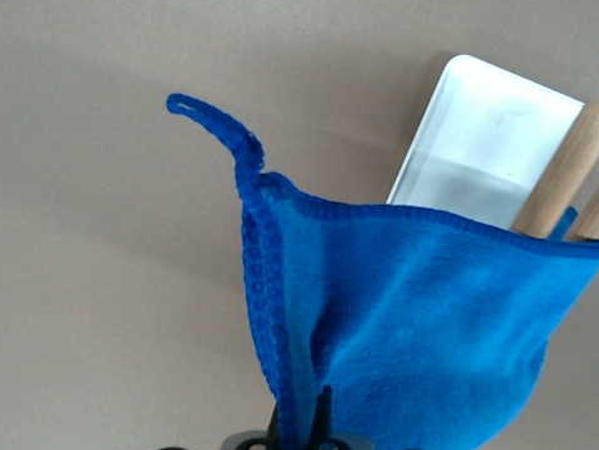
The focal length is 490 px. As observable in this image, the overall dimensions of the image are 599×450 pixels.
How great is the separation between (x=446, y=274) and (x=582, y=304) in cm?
24.0

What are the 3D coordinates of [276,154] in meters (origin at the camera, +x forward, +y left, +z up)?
(0.332, 0.015, 0.047)

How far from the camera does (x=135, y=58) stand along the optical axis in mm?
318

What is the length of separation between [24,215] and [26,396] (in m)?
0.170

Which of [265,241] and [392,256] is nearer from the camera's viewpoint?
[265,241]

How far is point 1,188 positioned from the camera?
35.7 cm

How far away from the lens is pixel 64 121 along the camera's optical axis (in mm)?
336

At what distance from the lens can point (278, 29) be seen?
305 millimetres

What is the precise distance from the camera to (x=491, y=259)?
0.612 feet

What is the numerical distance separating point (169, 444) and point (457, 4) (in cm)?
41.8

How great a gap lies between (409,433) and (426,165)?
7.48 inches

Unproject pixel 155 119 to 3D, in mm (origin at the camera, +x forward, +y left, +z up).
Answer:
(331, 95, 69)

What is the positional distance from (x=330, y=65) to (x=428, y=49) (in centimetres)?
6.2

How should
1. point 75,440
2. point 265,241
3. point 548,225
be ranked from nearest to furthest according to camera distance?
point 265,241
point 548,225
point 75,440

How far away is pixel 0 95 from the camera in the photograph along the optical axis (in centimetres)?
33.4

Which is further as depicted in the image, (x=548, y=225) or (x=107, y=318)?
(x=107, y=318)

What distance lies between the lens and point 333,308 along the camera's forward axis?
0.159m

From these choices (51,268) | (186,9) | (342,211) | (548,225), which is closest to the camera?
(342,211)

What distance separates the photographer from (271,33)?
1.003 feet

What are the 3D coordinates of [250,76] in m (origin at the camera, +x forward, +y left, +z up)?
(0.316, 0.031, 0.094)

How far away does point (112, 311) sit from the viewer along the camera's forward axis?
1.270ft

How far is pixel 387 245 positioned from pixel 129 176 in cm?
23.8
